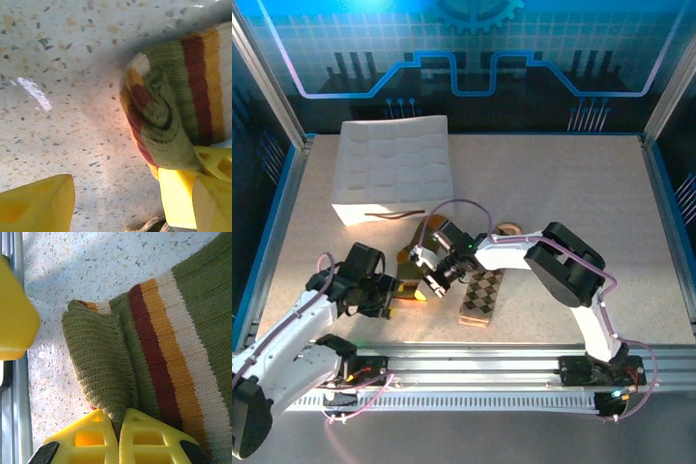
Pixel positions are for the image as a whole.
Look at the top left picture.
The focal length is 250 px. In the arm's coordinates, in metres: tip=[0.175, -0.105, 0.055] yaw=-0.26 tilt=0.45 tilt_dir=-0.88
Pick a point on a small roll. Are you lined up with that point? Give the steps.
Small roll: at (158, 117)
Where the gripper would land: (100, 107)
Error right in the picture ≈ 0.020 m
Error up in the picture ≈ 0.010 m (as if seen from straight overhead; perspective puts the point's pixel below the landing spot)
Picture right, in the arm's axes = (cos(yaw), sin(yaw)) = (cos(-0.26), sin(-0.26)) = (0.966, -0.257)
Picture up, in the arm's axes = (-sin(yaw), cos(yaw)) = (0.257, 0.966)
Move = error right * picture right + error up * picture up = 0.020 * (0.966, -0.257) + 0.010 * (0.257, 0.966) = (0.022, 0.005) m
New position = tip + move = (0.175, -0.105) + (0.022, 0.005) = (0.197, -0.100) m
Length of the move = sqrt(0.022^2 + 0.005^2) = 0.023 m
Lined up (within 0.02 m)? 0.023 >= 0.02, so no
